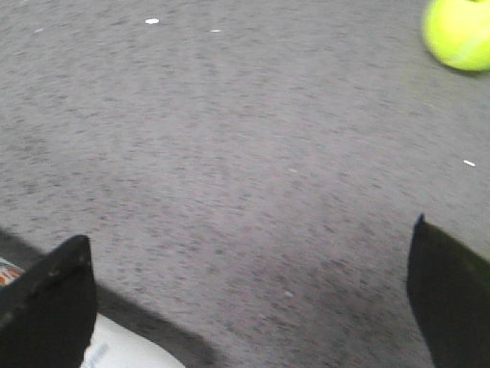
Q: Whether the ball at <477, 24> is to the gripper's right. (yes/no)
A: Yes
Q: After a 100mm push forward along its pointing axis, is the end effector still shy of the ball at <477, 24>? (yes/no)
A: Yes
